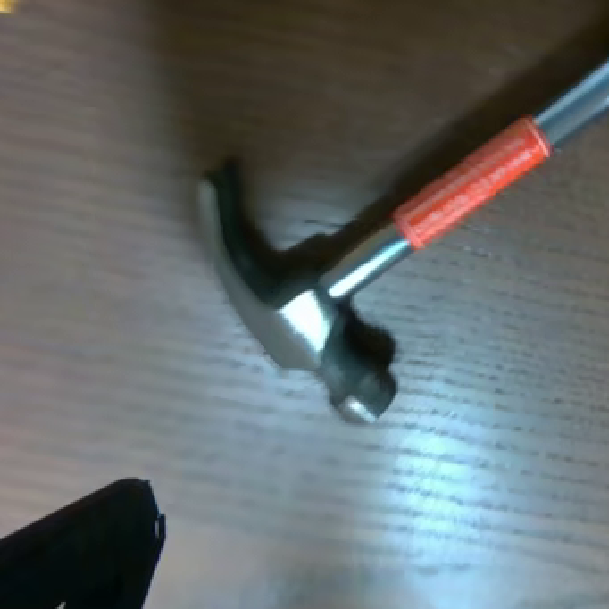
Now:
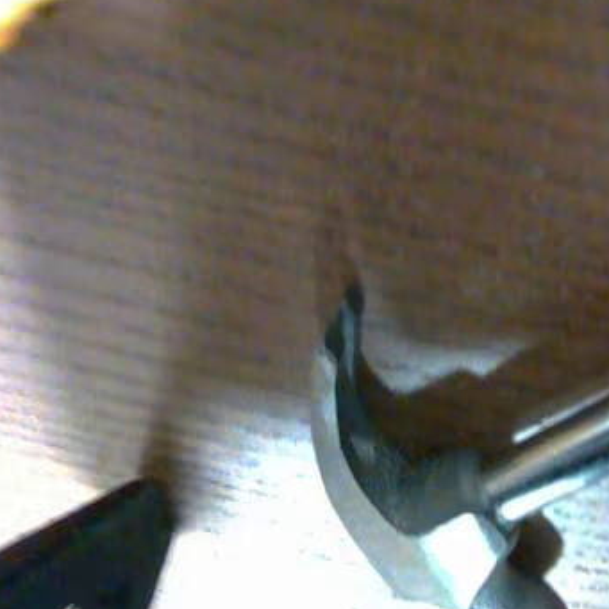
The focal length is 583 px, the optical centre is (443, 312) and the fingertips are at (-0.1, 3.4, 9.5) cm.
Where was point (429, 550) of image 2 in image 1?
[288, 319]
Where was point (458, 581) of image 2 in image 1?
[309, 343]
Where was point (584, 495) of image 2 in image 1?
[401, 301]
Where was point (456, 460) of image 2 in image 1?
[302, 266]
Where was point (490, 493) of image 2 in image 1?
[322, 281]
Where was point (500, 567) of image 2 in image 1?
[337, 334]
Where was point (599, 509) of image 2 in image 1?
[414, 312]
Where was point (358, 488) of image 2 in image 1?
[239, 282]
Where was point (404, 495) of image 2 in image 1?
[272, 292]
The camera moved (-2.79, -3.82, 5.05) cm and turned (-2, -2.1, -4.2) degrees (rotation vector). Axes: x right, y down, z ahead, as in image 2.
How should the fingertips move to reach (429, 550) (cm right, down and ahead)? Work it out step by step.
Match in image 1: (288, 319)
Lens distortion: small
Without the rotation = (288, 319) rotated by (2, 2.1, 4.2) degrees = (311, 288)
Parallax in y = 288 - 550 = -262 px
Pixels from centre = 288 - 312 = -24 px
Depth = (focal length · move down - pixels from centre · move ahead) / parallax = (583 · (-3.82) - (-24) · 5.05) / (-262) = (-2227.06 - (-121.2)) / (-262) = -2105.86 / (-262) = 8.0 cm
Right of the camera = (x - centre x) · depth / focal length = (429 - 443) · 8.0 / 583 = -0.2 cm
Down from the camera = (y - centre y) · depth / focal length = (550 - 312) · 8.0 / 583 = 3.3 cm
From the fingertips = (right, down, depth) - fingertips = (-0.2, 3.3, 8.0) - (-0.1, 3.4, 9.5) = (-0.1, -0.1, -1.5) cm
If I closed now, would that point be between the fingertips? yes
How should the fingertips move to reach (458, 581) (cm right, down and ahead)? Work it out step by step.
Match in image 1: (309, 343)
Lens distortion: small
Without the rotation = (309, 343) rotated by (2, 2.1, 4.2) degrees = (330, 313)
Parallax in y = 313 - 581 = -268 px
Pixels from centre = 313 - 312 = 1 px
Depth = (focal length · move down - pixels from centre · move ahead) / parallax = (583 · (-3.82) - 1 · 5.05) / (-268) = (-2227.06 - 5.05) / (-268) = -2232.11 / (-268) = 8.3 cm
Right of the camera = (x - centre x) · depth / focal length = (458 - 443) · 8.3 / 583 = 0.2 cm
Down from the camera = (y - centre y) · depth / focal length = (581 - 312) · 8.3 / 583 = 3.8 cm
From the fingertips = (right, down, depth) - fingertips = (0.2, 3.8, 8.3) - (-0.1, 3.4, 9.5) = (0.3, 0.4, -1.2) cm
If I closed now, would that point be between the fingertips? yes
